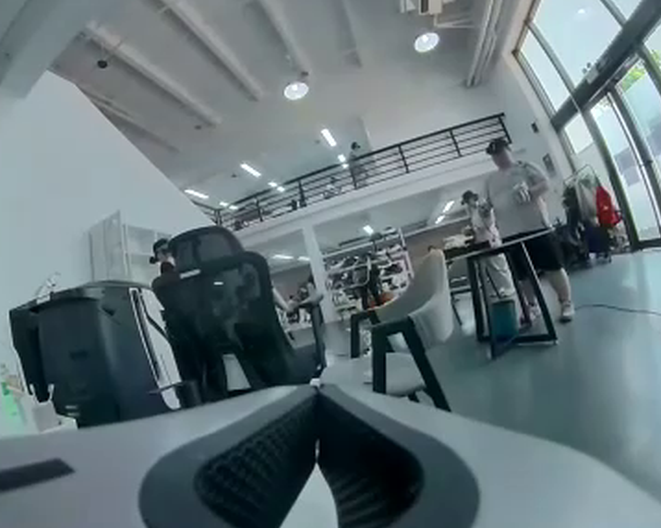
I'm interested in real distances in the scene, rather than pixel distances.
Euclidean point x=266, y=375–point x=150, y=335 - 2.9 ft
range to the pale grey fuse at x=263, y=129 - pale grey fuse not visible
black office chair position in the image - x=220, y=311
